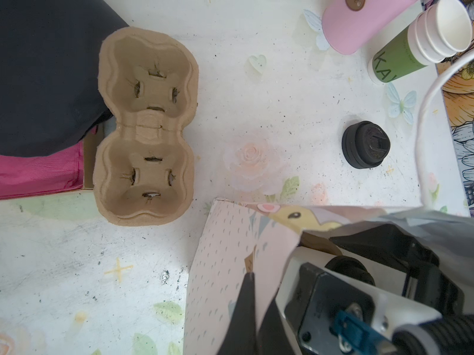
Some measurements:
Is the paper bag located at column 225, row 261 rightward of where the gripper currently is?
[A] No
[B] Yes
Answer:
[A] No
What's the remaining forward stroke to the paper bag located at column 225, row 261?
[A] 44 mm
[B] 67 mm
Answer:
[A] 44 mm
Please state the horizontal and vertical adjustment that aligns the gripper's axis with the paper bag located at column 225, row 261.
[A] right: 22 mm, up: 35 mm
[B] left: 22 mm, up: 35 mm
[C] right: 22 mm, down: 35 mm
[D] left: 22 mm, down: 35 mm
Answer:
[D] left: 22 mm, down: 35 mm
